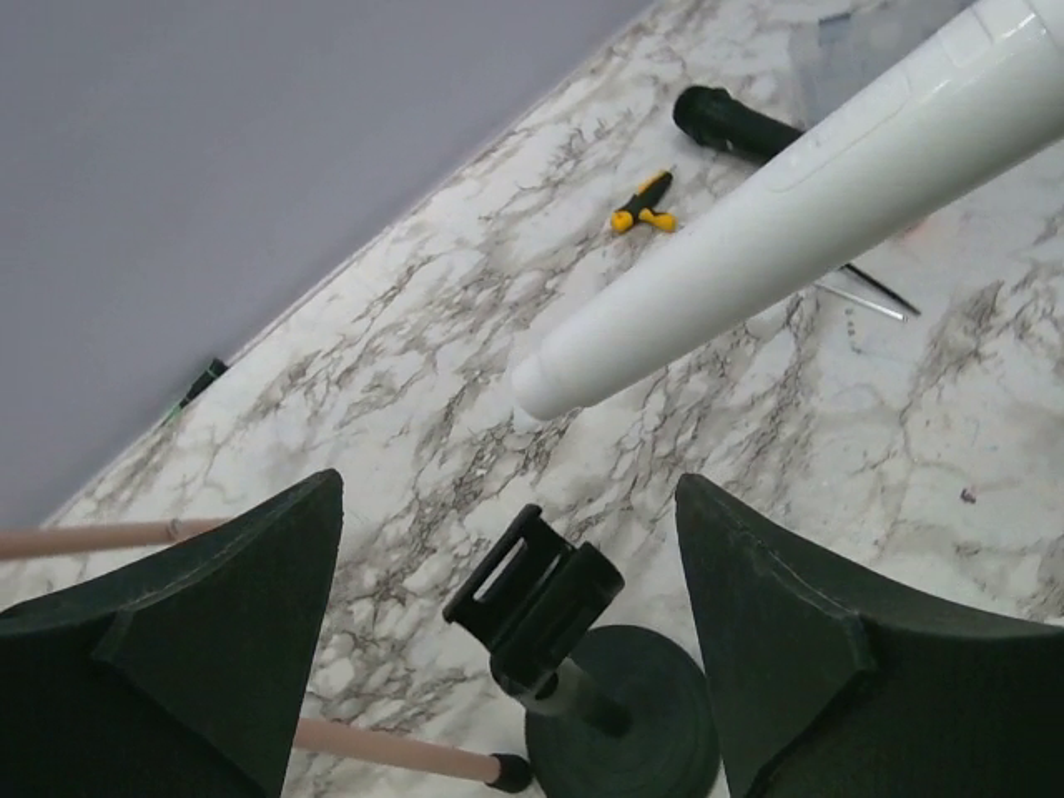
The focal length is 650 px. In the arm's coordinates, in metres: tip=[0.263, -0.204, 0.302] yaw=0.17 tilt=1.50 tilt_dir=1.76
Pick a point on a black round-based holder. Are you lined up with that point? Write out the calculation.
Black round-based holder: pixel (574, 640)
Where the gripper would land, going straight down: (586, 595)
Error right in the image ≈ -0.007 m
Error up in the image ≈ -0.011 m
Image right, in the arm's axes = (cos(yaw), sin(yaw)) = (cos(0.17), sin(0.17)) = (0.986, 0.169)
Image up, in the arm's axes = (-sin(yaw), cos(yaw)) = (-0.169, 0.986)
Move = error right · image right + error up · image up = -0.007 · (0.986, 0.169) + (-0.011) · (-0.169, 0.986) = (-0.005, -0.012) m
Goal = tip + move = (0.263, -0.204) + (-0.005, -0.012) = (0.258, -0.216) m
Distance to move = √((-0.005)² + (-0.012)²) = 0.013 m
Lined up (within 0.02 m)? 0.013 < 0.02, so yes
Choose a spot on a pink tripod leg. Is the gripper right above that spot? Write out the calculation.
Pink tripod leg: pixel (391, 752)
Where the gripper would land, going straight down: (586, 595)
Error right in the image ≈ -0.129 m
Error up in the image ≈ -0.025 m
Image right, in the arm's axes = (cos(yaw), sin(yaw)) = (cos(0.17), sin(0.17)) = (0.986, 0.169)
Image up, in the arm's axes = (-sin(yaw), cos(yaw)) = (-0.169, 0.986)
Move = error right · image right + error up · image up = -0.129 · (0.986, 0.169) + (-0.025) · (-0.169, 0.986) = (-0.123, -0.046) m
Goal = tip + move = (0.263, -0.204) + (-0.123, -0.046) = (0.140, -0.250) m
Distance to move = √((-0.123)² + (-0.046)²) = 0.131 m
Lined up (within 0.02 m)? 0.131 ≥ 0.02, so no
